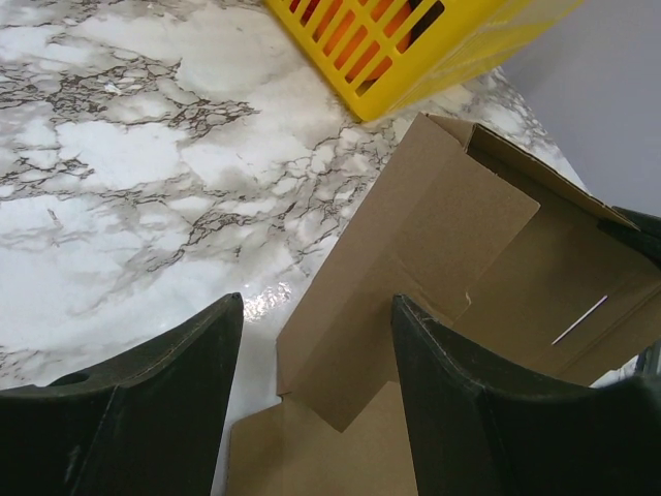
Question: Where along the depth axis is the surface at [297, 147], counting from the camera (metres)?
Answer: Close to 0.286 metres.

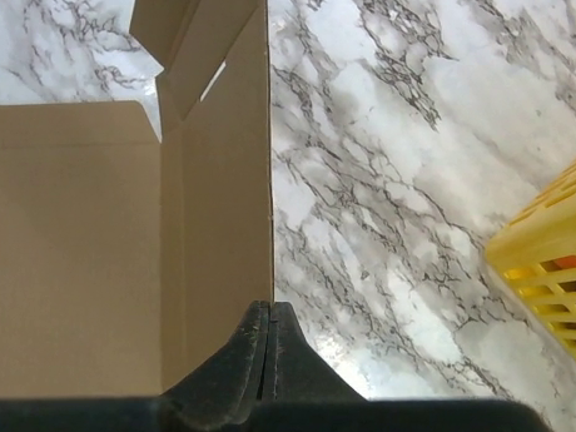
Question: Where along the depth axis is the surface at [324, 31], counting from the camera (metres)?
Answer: Close to 0.364 metres.

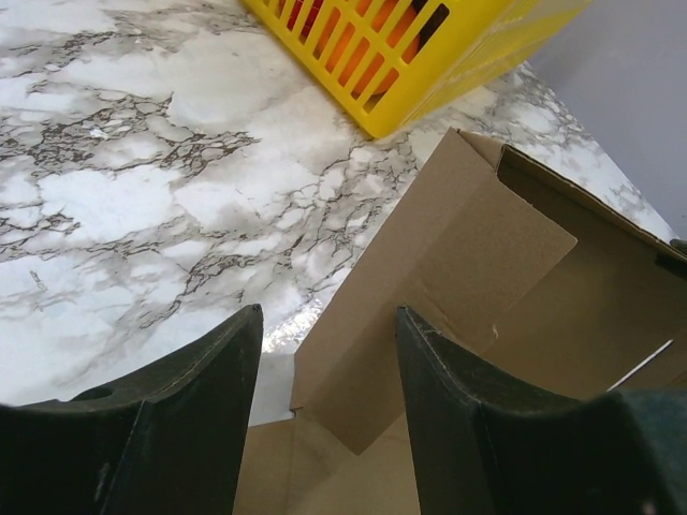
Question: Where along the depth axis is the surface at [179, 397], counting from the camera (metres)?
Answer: Close to 0.077 metres.

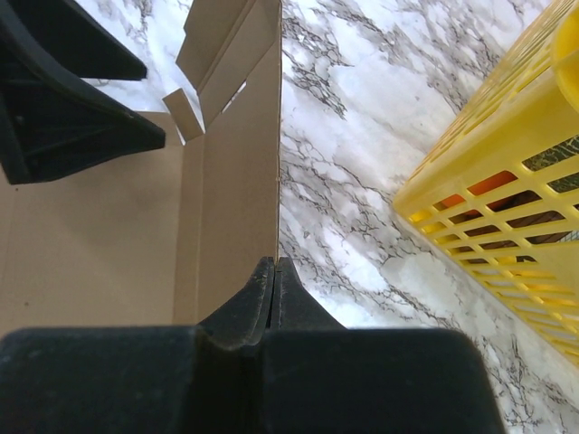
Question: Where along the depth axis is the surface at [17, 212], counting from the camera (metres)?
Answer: Close to 0.273 metres.

